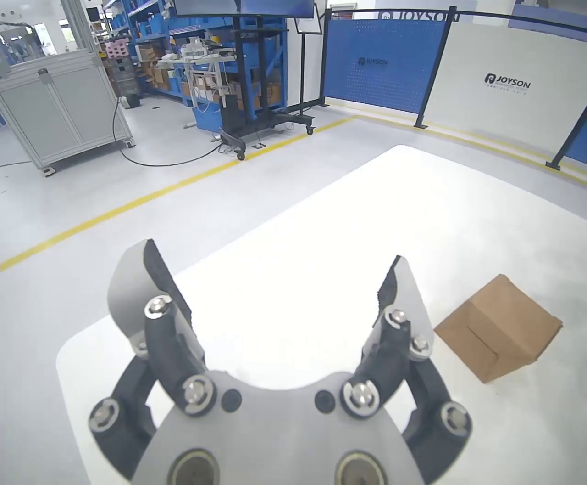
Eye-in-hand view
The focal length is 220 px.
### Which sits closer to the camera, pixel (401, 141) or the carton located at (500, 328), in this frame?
The carton located at (500, 328)

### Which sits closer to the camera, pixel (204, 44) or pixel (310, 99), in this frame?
Pixel (204, 44)

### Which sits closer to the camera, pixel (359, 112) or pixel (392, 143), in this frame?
Pixel (392, 143)

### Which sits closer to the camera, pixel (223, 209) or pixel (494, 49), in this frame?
Pixel (223, 209)

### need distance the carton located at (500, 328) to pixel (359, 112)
3.62 meters

